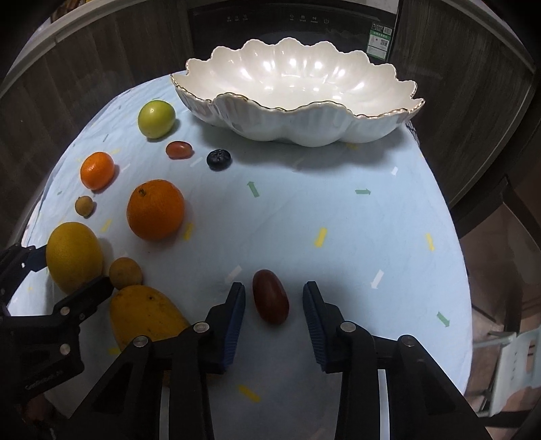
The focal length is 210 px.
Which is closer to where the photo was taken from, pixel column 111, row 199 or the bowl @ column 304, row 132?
The bowl @ column 304, row 132
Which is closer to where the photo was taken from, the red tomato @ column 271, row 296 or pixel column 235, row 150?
The red tomato @ column 271, row 296
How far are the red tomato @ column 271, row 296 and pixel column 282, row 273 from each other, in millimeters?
23 mm
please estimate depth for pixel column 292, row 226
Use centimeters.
14.8 cm
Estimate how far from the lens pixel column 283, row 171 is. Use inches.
6.9 in
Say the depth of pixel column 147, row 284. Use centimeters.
12.8 cm
